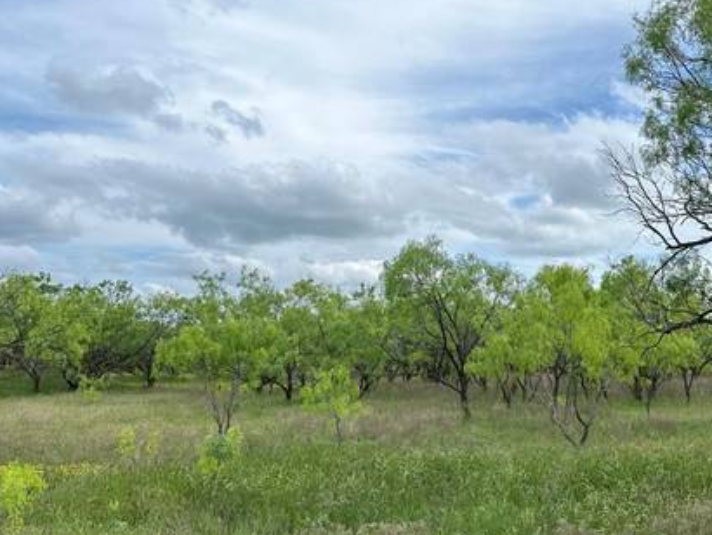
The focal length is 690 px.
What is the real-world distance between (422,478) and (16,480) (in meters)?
7.84

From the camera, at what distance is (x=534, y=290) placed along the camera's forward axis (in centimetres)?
3789

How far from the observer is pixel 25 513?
11596 millimetres

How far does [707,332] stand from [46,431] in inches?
1588

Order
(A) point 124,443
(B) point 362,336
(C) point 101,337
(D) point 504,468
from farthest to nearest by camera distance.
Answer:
(C) point 101,337 > (B) point 362,336 > (A) point 124,443 > (D) point 504,468

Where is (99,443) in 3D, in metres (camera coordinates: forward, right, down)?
(23.91, -8.64, 5.95)

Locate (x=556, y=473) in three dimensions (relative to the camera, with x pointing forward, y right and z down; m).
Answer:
(14.81, 4.30, 4.40)

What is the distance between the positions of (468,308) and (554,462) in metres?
25.9

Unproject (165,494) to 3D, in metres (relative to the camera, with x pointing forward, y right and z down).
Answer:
(12.60, -3.38, 4.04)

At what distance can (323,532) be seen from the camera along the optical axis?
10.2 m

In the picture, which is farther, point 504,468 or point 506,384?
point 506,384

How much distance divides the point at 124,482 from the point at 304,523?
4535 mm

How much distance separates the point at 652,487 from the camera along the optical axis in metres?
13.0

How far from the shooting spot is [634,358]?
3348cm

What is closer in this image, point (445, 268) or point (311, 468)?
point (311, 468)

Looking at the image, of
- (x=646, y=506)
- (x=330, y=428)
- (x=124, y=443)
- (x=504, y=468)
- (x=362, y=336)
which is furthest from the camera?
(x=362, y=336)

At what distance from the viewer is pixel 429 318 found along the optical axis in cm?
4507

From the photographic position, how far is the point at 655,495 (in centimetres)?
1209

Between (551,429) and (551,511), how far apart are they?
64.3ft

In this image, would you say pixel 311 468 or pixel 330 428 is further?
pixel 330 428

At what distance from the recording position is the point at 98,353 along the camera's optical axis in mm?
67088

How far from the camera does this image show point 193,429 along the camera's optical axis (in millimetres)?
28780

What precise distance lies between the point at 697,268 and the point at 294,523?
9.16 meters
